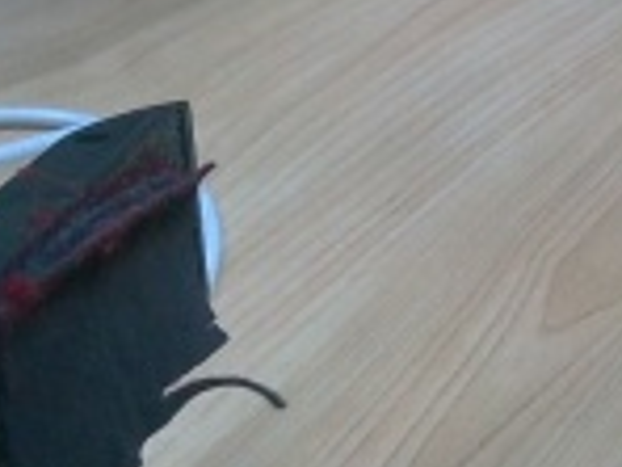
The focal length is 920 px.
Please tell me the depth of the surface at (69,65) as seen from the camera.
33.1 centimeters.
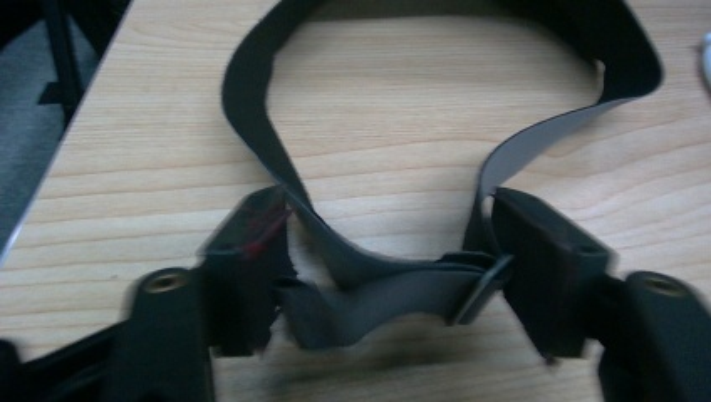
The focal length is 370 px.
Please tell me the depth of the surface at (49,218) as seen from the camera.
12.9 centimeters.
